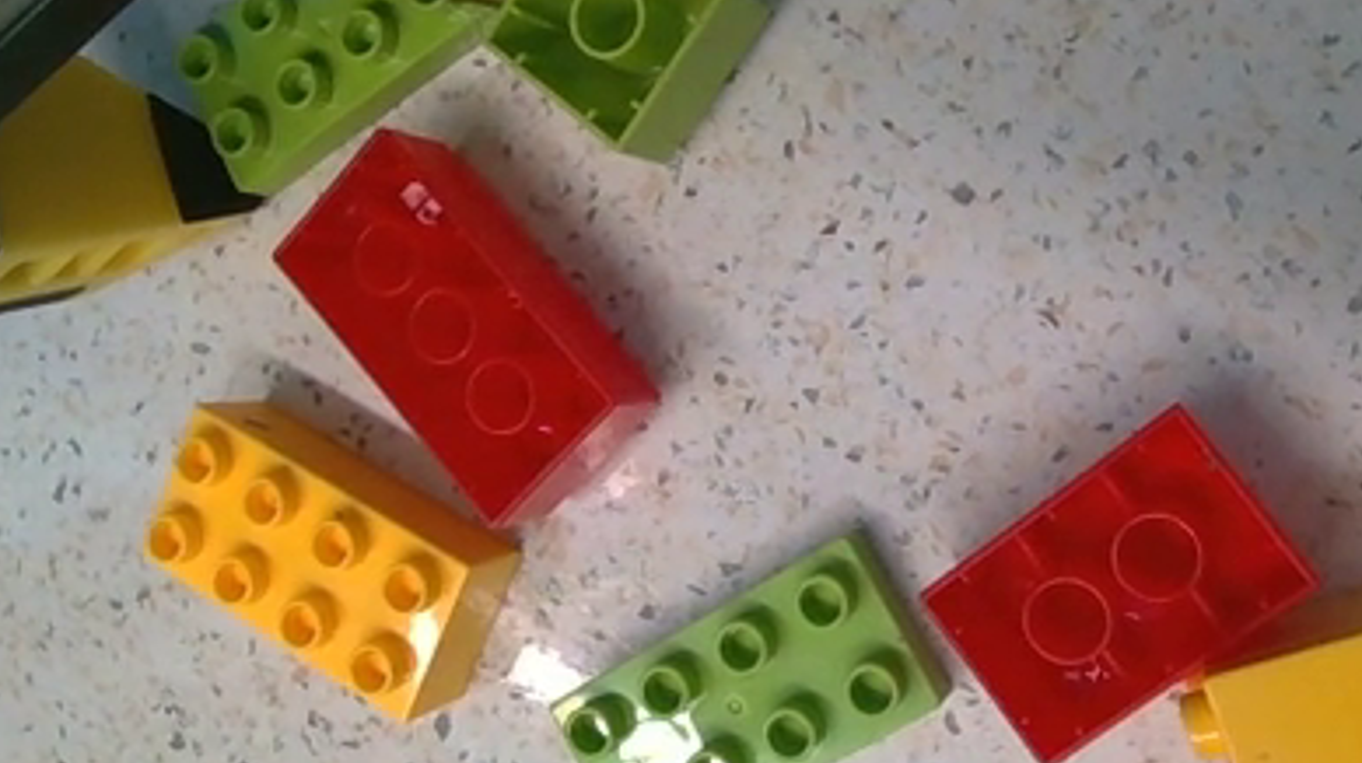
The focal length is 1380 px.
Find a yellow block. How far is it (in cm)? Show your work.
Position in the image: (341, 561)
Edge pixels: (172, 469), (482, 647)
Apparent size = √((482 − 172)² + (647 − 469)²) = 357 px
Real size ≈ 6.5 cm
Depth = focal length × real size / apparent size = 1380 × 6.5 / 357 = 25.1 cm
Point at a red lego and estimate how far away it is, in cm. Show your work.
Position in the image: (495, 362)
Edge pixels: (385, 389), (543, 256)
Apparent size = √((543 − 385)² + (389 − 256)²) = 207 px
Real size ≈ 3.5 cm
Depth = focal length × real size / apparent size = 1380 × 3.5 / 207 = 23.3 cm
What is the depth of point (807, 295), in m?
0.232
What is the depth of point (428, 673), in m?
0.237
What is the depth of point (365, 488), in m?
0.245
